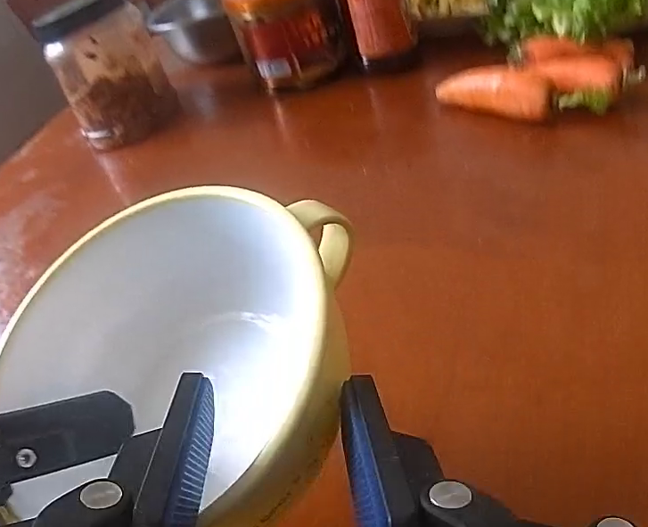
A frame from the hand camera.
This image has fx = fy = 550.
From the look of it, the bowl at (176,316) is 177 mm from the camera.
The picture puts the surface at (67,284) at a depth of 168 mm.
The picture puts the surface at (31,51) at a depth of 1230 mm.
